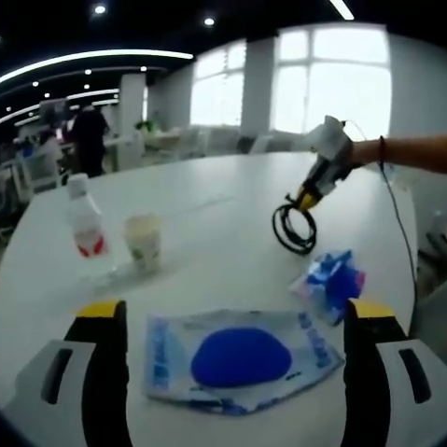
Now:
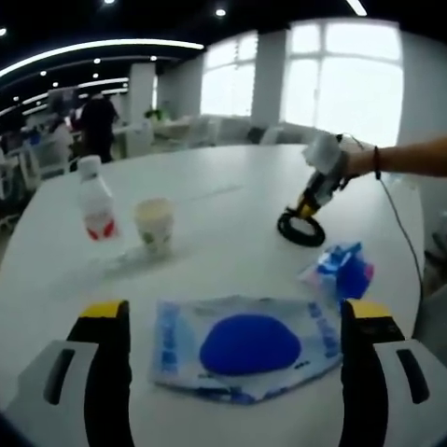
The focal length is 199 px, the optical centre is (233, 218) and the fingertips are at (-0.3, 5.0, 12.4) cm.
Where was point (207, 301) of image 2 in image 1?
[196, 316]
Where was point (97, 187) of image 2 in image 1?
[86, 204]
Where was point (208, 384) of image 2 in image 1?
[200, 396]
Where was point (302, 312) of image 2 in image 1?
[292, 323]
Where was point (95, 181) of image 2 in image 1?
[84, 199]
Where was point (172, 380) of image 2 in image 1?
[164, 394]
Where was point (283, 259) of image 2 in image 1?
[273, 270]
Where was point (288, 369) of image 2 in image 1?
[279, 380]
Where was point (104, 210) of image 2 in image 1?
[93, 227]
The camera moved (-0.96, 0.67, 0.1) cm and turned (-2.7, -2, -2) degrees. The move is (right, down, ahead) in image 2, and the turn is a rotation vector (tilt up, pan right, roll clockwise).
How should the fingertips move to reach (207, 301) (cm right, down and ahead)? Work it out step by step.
In image 1: (196, 316)
Lens distortion: too large to triangulate
Depth ≈ 23.1 cm
Right of the camera ≈ -3.3 cm
Down from the camera ≈ 10.3 cm
Offset = (right, down, depth) − fingertips = (-3.3, 10.3, 23.1) − (-0.3, 5.0, 12.4) = (-3.0, 5.3, 10.7) cm
Between the fingers? no
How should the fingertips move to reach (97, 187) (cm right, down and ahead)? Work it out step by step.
In image 1: (86, 204)
Lens distortion: too large to triangulate
Depth ≈ 21.5 cm
Right of the camera ≈ -18.0 cm
Down from the camera ≈ -4.2 cm
Offset = (right, down, depth) − fingertips = (-18.0, -4.2, 21.5) − (-0.3, 5.0, 12.4) = (-17.7, -9.2, 9.1) cm
Between the fingers? no
